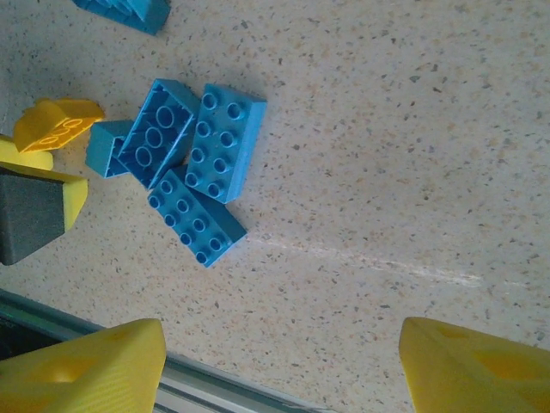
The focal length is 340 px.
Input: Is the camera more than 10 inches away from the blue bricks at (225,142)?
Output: no
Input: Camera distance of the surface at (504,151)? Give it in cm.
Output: 15.9 centimetres from the camera.
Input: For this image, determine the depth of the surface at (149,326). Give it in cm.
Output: It's about 8.5 centimetres away.
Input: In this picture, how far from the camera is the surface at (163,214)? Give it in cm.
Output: Estimated at 22.7 centimetres.
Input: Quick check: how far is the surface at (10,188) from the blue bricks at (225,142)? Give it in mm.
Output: I'd say 121 millimetres.
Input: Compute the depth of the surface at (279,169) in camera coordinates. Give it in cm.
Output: About 20.6 centimetres from the camera.
